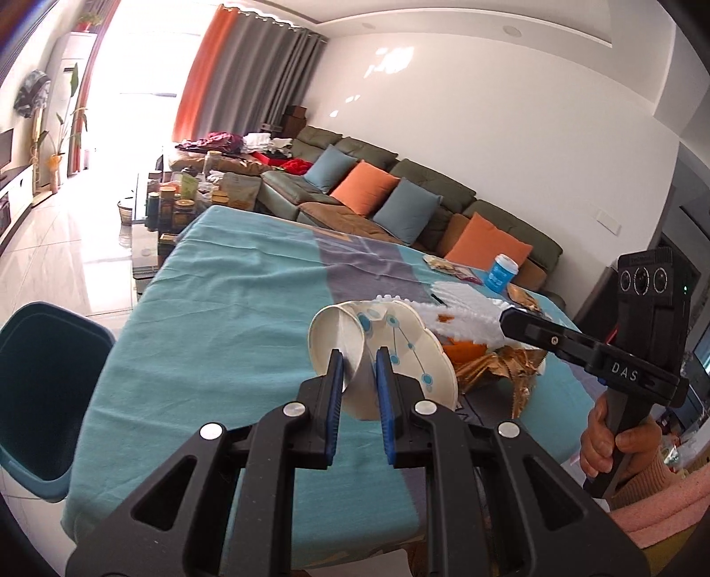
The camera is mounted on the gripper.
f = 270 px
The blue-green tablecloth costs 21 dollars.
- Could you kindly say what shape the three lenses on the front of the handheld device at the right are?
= Round
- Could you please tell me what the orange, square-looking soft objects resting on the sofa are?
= They are cushions.
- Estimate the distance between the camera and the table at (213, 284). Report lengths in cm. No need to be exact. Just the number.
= 23
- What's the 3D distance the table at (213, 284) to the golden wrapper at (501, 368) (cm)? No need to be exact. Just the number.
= 28
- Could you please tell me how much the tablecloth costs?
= 21 dollars
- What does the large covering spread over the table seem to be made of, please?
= Fabric
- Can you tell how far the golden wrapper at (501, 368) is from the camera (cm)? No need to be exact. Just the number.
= 23
